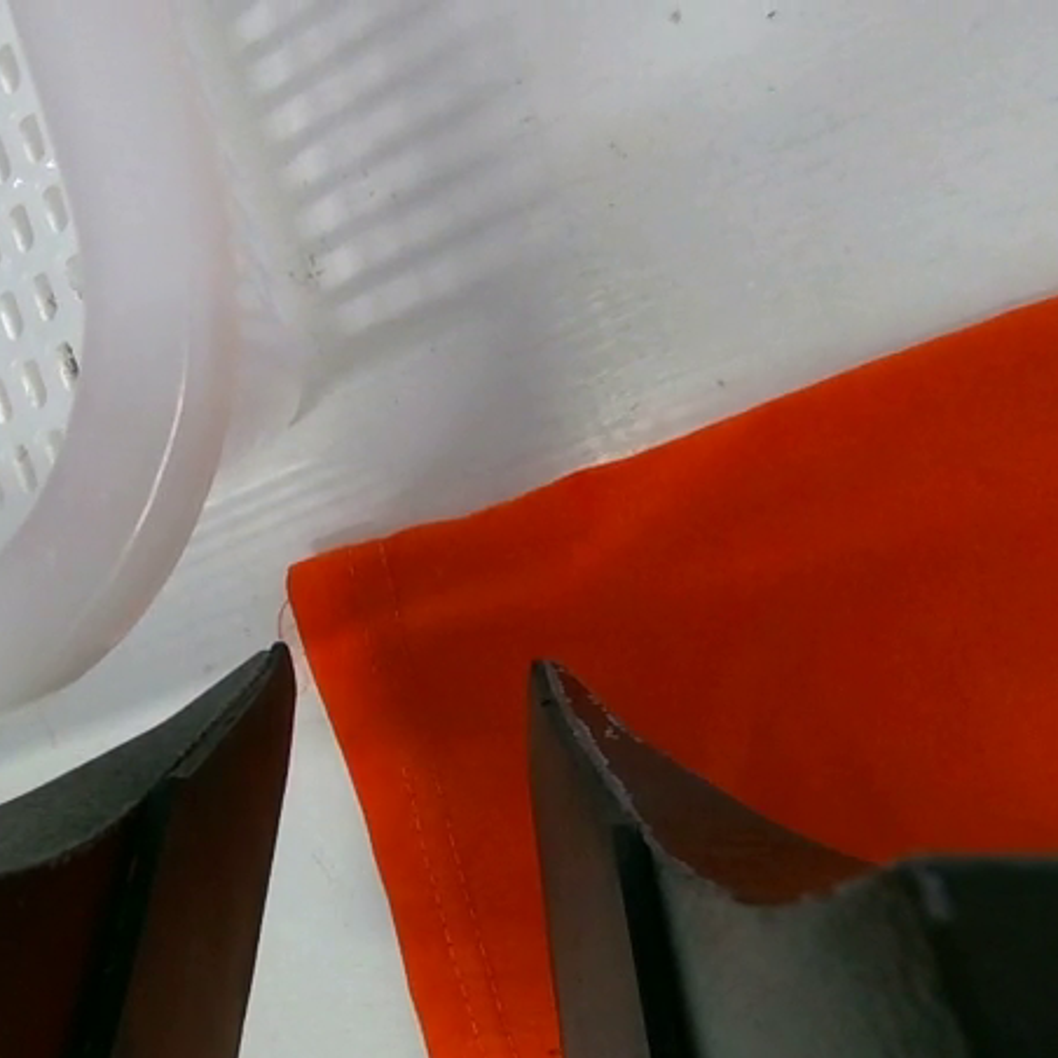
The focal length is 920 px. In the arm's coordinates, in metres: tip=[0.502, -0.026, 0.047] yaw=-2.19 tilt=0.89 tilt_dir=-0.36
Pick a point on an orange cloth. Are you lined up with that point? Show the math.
Orange cloth: at (892, 598)
Spot straight below the gripper: (457, 656)
Error right in the image: about 0.076 m
Error up in the image: about 0.014 m
Image right, in the arm's axes = (cos(yaw), sin(yaw)) = (cos(-2.19), sin(-2.19)) = (-0.580, -0.814)
Image up, in the arm's axes = (-sin(yaw), cos(yaw)) = (0.814, -0.580)
Move = error right * image right + error up * image up = 0.076 * (-0.580, -0.814) + 0.014 * (0.814, -0.580) = (-0.033, -0.070) m
Goal = tip + move = (0.502, -0.026) + (-0.033, -0.070) = (0.469, -0.096) m
Length of the move = sqrt((-0.033)^2 + (-0.070)^2) = 0.077 m
Lined up (within 0.02 m)? 0.077 >= 0.02, so no
